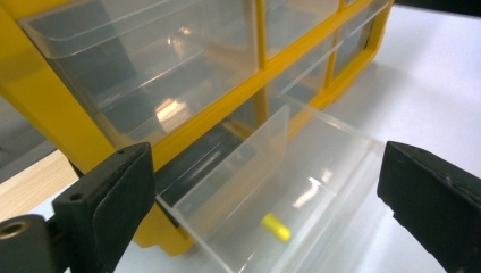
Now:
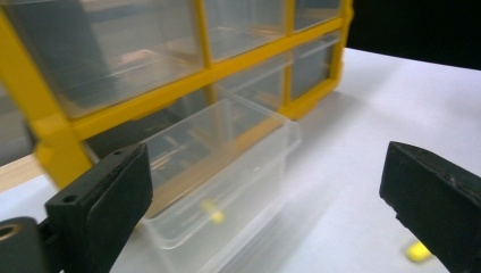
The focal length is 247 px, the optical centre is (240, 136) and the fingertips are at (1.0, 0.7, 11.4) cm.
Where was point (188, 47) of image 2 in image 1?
[238, 42]
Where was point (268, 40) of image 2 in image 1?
[320, 20]
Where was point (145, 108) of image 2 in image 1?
[204, 129]
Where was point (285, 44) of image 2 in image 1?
[337, 22]
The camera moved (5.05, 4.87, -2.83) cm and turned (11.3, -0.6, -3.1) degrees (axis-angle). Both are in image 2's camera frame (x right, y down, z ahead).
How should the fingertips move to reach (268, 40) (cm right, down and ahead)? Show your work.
Same point in image 1: (320, 20)
Lens distortion: small
Corrected for the turn = (320, 20) rotated by (-11.3, 0.6, 3.1) degrees = (322, 79)
Disparity in x = 322 - 268 = 54 px
Pixels from centre = 322 - 240 = 82 px
Depth = (focal length × move right - pixels from centre × move ahead) / disparity = (247 × 5.05 - 82 × (-2.83)) / 54 = (1247.35 - (-232.06)) / 54 = 1479.41 / 54 = 27.4 cm
Right of the camera = (x - centre x) × depth / focal length = (268 - 240) × 27.4 / 247 = 3.1 cm
Down from the camera = (y - centre y) × depth / focal length = (40 - 136) × 27.4 / 247 = -10.6 cm
From the fingertips = (right, down, depth) - fingertips = (3.1, -10.6, 27.4) - (1.0, 0.7, 11.4) = (2.1, -11.3, 16.0) cm
If I closed now, would that point be between the fingertips? no
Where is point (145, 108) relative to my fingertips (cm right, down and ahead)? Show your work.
Same point in image 1: (204, 129)
Lens distortion: small
Corrected for the turn = (204, 129) rotated by (-11.3, 0.6, 3.1) degrees = (205, 176)
Disparity in y = 176 - 108 = 68 px
Pixels from centre = 176 - 136 = 40 px
Depth = (focal length × move down - pixels from centre × move ahead) / disparity = (247 × 4.87 - 40 × (-2.83)) / 68 = (1202.89 - (-113.2)) / 68 = 1316.09 / 68 = 19.4 cm
Right of the camera = (x - centre x) × depth / focal length = (145 - 240) × 19.4 / 247 = -7.5 cm
Down from the camera = (y - centre y) × depth / focal length = (108 - 136) × 19.4 / 247 = -2.2 cm
From the fingertips = (right, down, depth) - fingertips = (-7.5, -2.2, 19.4) - (1.0, 0.7, 11.4) = (-8.5, -2.9, 8.0) cm
If I closed now, would that point be between the fingertips? no
